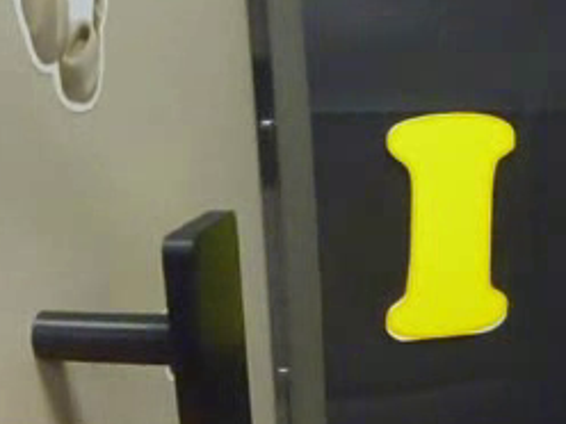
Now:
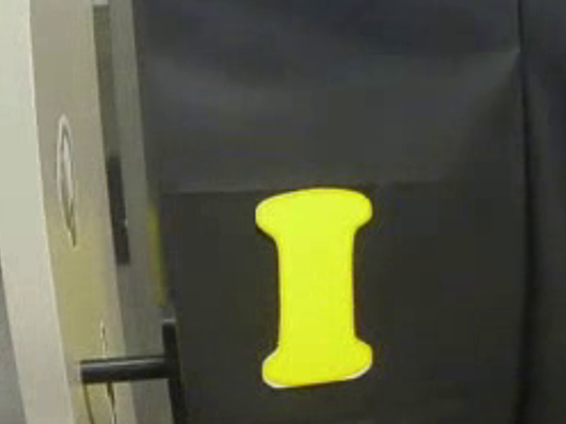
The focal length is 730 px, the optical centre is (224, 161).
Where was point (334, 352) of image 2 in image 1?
[468, 300]
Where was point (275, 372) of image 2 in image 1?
[401, 322]
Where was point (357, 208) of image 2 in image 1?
[499, 137]
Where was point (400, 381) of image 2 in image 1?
[540, 337]
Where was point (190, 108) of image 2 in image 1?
[323, 15]
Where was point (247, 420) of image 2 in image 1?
[378, 376]
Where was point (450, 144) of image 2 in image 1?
out of view
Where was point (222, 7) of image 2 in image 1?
out of view
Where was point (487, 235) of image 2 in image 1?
out of view
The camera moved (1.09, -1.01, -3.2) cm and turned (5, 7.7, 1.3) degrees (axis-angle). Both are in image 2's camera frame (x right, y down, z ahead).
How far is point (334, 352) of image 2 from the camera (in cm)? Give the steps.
In image 1: (468, 300)
Lens distortion: too large to triangulate
Estimated depth ≈ 28.8 cm
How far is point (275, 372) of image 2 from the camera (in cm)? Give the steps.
In image 1: (401, 322)
Lens distortion: too large to triangulate
Estimated depth ≈ 28.4 cm
